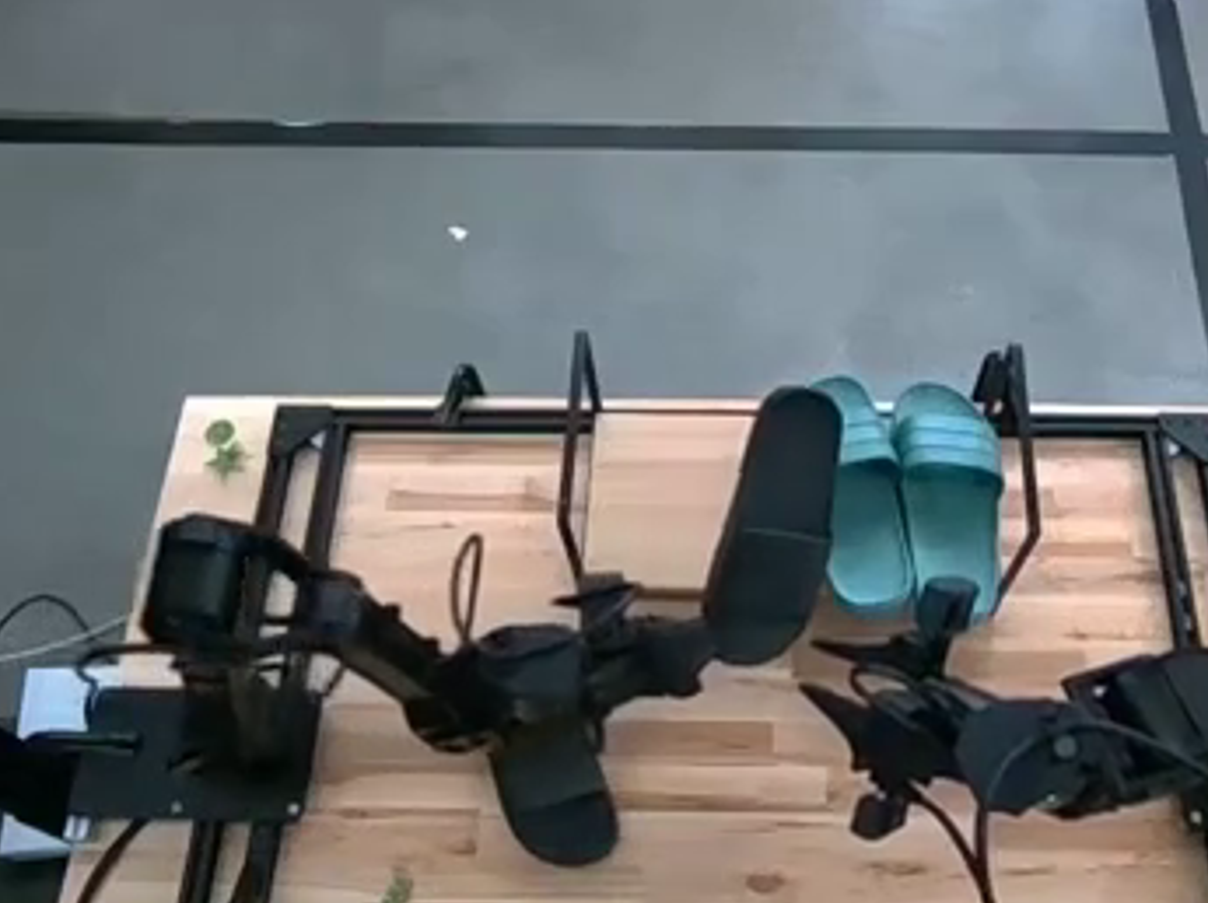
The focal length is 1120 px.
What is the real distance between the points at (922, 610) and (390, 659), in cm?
37.2
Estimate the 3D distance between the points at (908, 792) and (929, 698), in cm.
6.1
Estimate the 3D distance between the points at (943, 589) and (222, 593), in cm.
45.1
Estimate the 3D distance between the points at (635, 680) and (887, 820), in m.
0.27
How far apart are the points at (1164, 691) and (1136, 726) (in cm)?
2.6
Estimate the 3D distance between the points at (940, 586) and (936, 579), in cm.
0.6
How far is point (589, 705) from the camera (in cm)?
91.2
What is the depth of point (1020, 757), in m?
0.61
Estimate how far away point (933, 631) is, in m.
0.70
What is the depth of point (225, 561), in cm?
70.5
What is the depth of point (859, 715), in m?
0.77
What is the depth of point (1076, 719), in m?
0.60
